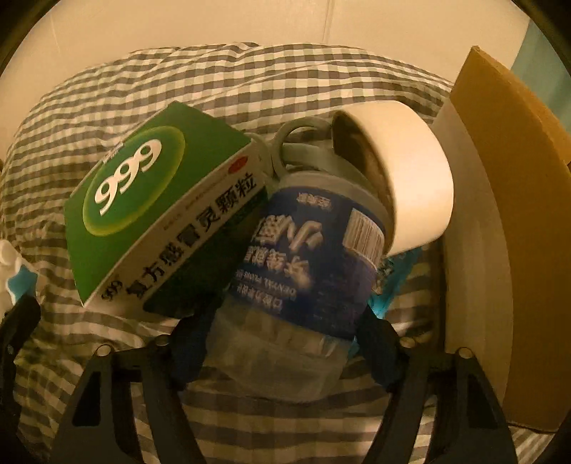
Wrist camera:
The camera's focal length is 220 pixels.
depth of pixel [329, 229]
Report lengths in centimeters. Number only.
7.0
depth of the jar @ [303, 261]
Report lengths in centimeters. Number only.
6.8
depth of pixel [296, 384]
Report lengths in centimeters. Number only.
6.3
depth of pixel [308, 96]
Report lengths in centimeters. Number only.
13.6
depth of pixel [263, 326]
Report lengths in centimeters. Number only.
6.6
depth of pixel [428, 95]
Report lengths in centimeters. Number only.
13.4
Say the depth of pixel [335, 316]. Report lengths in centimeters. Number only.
6.8
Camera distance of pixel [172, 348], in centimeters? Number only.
6.6
